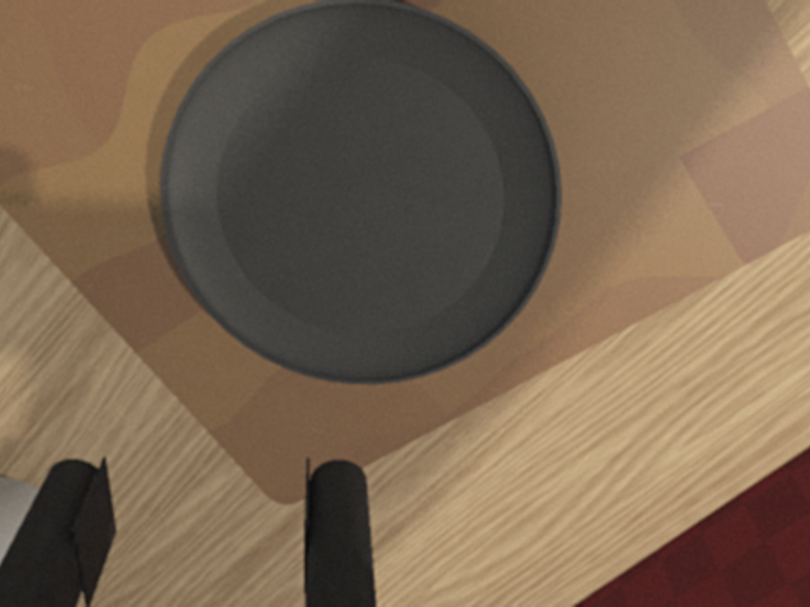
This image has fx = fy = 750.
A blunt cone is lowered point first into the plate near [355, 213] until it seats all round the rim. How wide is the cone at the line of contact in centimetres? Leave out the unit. 16.3
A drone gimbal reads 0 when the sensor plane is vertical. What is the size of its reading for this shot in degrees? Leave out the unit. 65
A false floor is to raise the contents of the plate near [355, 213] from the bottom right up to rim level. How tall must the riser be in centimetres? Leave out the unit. 0.9
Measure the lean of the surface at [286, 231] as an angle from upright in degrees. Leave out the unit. 90
